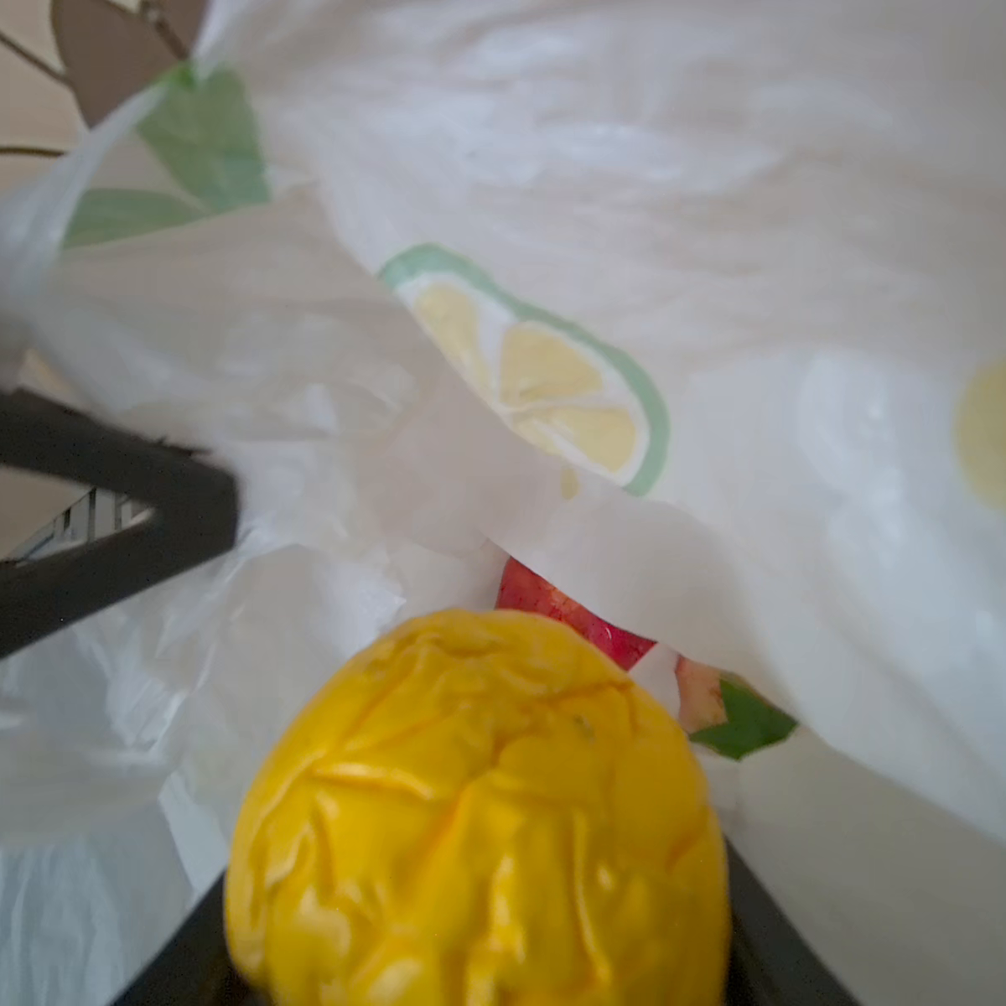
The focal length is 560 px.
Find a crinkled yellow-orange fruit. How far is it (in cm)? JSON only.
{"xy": [479, 843], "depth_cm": 5.9}
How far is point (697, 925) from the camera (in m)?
0.062
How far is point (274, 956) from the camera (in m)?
0.058
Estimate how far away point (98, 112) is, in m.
0.350
